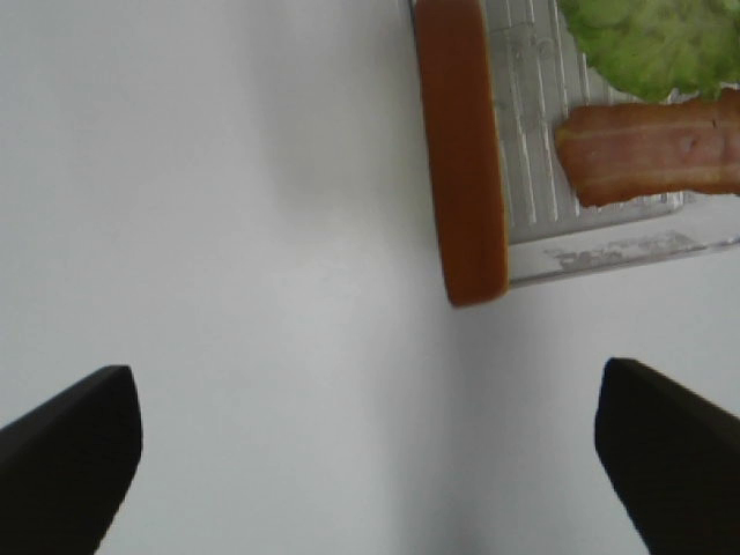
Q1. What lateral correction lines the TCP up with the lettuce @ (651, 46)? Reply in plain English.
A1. I need to move sideways to line up with the lettuce @ (651, 46), and the move is 133 millimetres right.

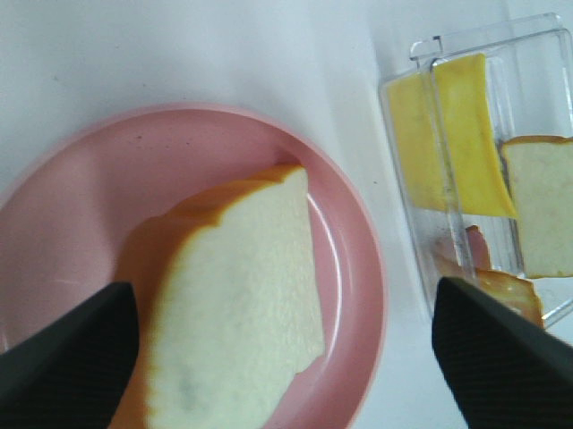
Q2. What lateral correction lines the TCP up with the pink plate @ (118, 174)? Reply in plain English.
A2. I need to move sideways to line up with the pink plate @ (118, 174), and the move is 76 millimetres left.

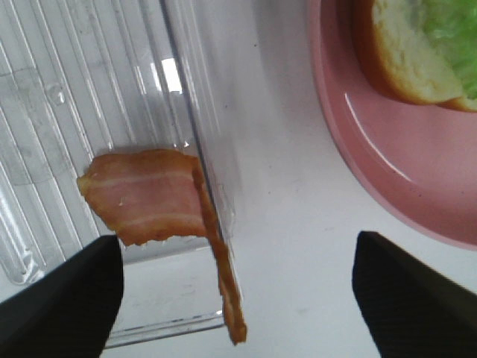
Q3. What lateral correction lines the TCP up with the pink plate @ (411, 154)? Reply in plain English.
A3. I need to move sideways to line up with the pink plate @ (411, 154), and the move is 86 millimetres right.

